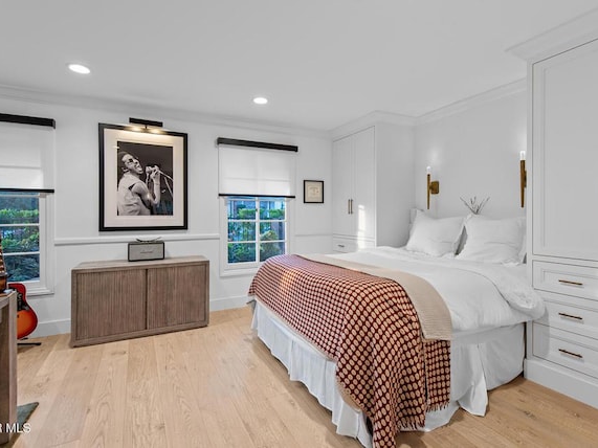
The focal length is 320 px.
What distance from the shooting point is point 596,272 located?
210cm

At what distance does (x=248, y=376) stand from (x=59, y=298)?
2.34 m

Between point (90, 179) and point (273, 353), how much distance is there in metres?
2.68

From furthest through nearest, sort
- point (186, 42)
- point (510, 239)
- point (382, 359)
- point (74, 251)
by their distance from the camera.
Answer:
1. point (74, 251)
2. point (510, 239)
3. point (186, 42)
4. point (382, 359)

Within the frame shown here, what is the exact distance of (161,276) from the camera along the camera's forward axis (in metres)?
3.35

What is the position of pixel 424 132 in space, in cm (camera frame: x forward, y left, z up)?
(417, -160, 117)

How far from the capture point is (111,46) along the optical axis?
236 centimetres

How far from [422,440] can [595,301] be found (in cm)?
143

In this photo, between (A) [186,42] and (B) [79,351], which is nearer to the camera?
(A) [186,42]

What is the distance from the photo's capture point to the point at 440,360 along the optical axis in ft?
6.23

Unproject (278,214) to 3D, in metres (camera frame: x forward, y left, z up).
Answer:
(4.60, 0.30, 0.14)

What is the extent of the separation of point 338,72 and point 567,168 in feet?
6.10

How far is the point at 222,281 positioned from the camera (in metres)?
4.16

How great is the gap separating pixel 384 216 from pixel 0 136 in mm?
4178

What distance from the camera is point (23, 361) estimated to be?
2659mm

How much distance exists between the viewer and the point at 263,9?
1960mm

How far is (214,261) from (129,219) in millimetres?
1106

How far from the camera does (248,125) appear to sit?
4.28m

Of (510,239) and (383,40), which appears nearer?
(383,40)

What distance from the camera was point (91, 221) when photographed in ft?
11.4

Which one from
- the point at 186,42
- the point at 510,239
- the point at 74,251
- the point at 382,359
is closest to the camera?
the point at 382,359

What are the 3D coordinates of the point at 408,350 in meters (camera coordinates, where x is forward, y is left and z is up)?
(1.73, -0.58, -0.67)
